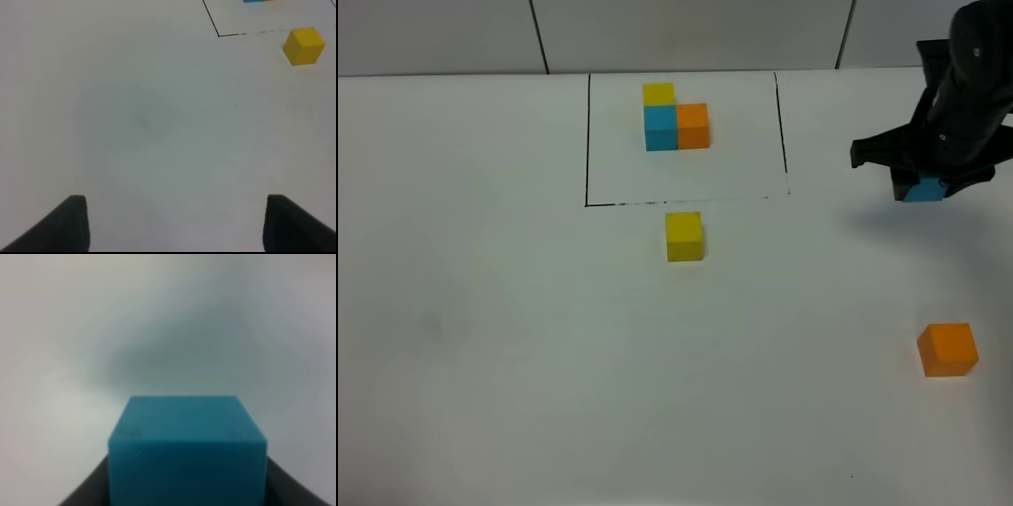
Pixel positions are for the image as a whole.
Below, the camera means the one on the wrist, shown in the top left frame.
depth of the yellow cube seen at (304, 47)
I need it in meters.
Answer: 0.450 m
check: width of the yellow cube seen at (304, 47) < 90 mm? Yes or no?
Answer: yes
